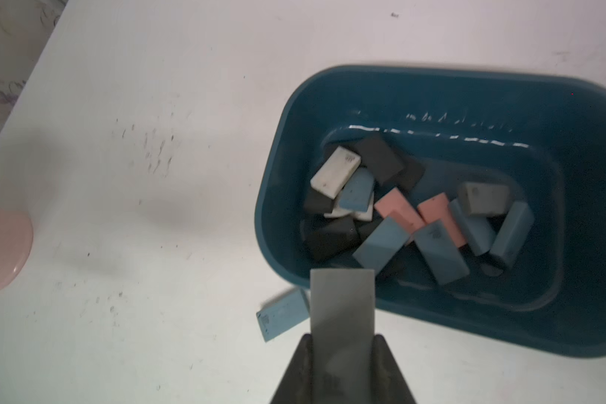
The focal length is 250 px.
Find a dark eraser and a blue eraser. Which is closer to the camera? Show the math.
Dark eraser: at (383, 162), depth: about 22.1 cm
Blue eraser: at (517, 225), depth: about 18.9 cm
Comparison: 18.9 < 22.1
Closer: blue eraser
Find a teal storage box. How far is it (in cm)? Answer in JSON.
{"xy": [546, 135], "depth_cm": 20.2}
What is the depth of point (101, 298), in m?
0.261
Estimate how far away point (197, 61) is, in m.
0.325
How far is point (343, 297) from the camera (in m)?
0.094
